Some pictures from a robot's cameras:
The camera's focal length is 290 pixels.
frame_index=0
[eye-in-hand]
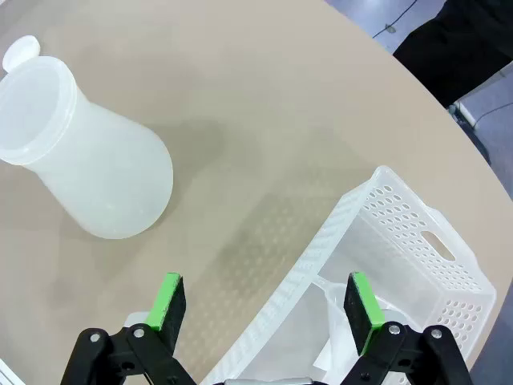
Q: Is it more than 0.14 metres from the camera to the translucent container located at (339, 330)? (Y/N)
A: Y
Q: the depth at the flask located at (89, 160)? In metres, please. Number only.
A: 0.124
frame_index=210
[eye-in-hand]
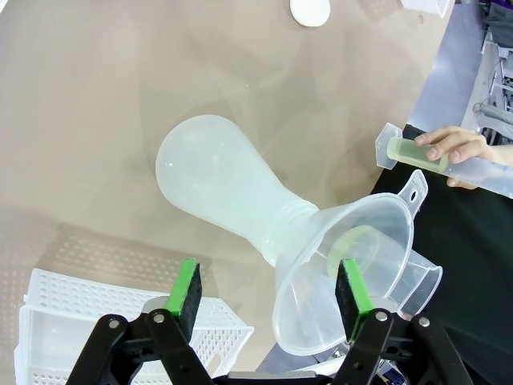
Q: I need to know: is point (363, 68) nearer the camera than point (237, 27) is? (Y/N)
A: N
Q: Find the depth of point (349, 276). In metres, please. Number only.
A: 0.125
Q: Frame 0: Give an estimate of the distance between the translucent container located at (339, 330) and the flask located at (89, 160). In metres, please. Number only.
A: 0.266
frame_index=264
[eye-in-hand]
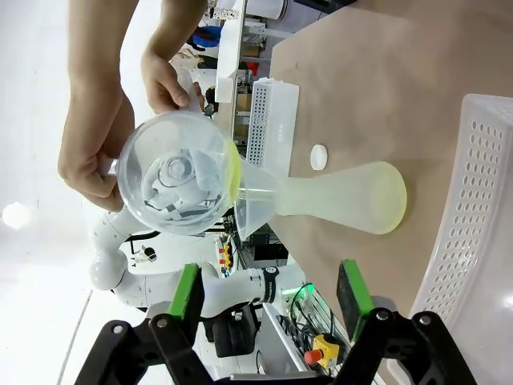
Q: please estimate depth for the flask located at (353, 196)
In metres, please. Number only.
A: 0.341
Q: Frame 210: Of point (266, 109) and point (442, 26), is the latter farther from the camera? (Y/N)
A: Y
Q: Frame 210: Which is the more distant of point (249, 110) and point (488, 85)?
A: point (488, 85)
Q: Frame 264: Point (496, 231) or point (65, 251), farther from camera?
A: point (65, 251)
